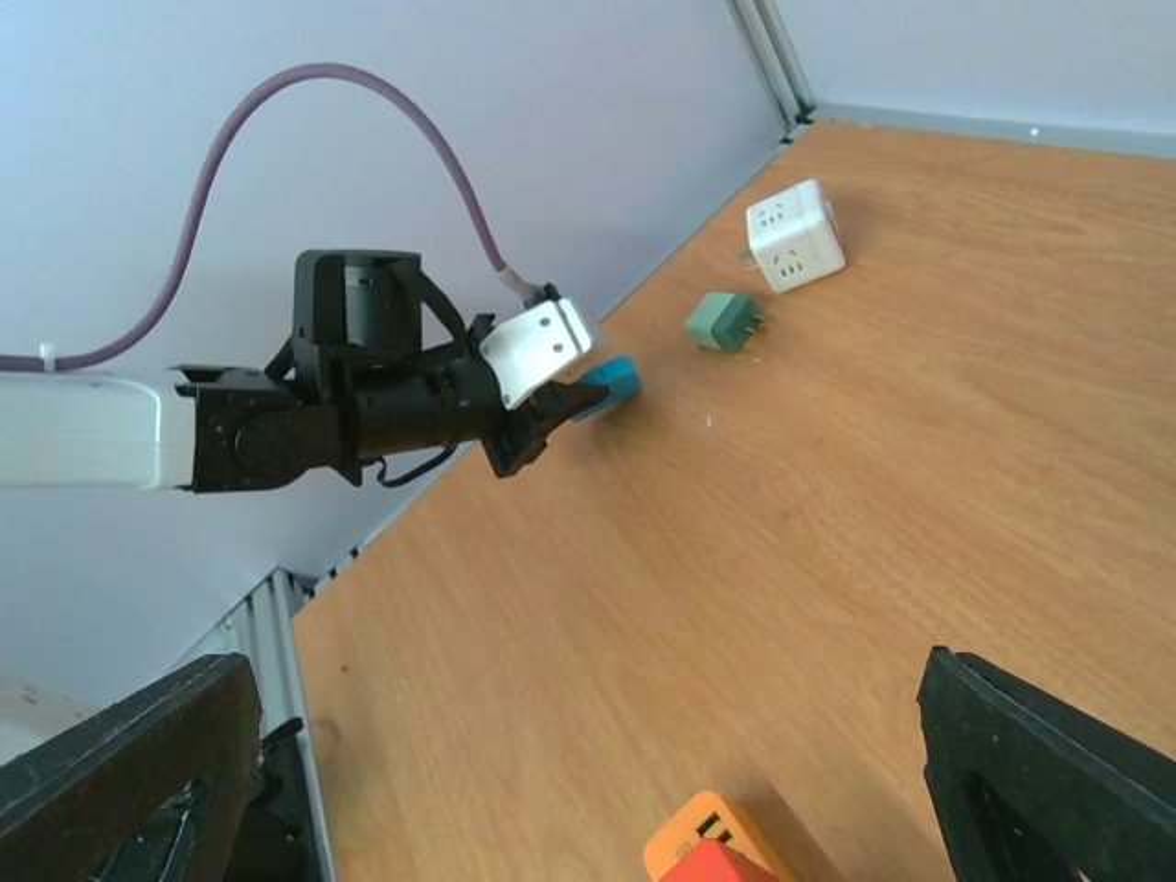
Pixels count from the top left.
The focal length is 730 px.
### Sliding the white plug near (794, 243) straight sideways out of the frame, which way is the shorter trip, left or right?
Right

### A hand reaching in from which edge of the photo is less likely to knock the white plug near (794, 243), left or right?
Left

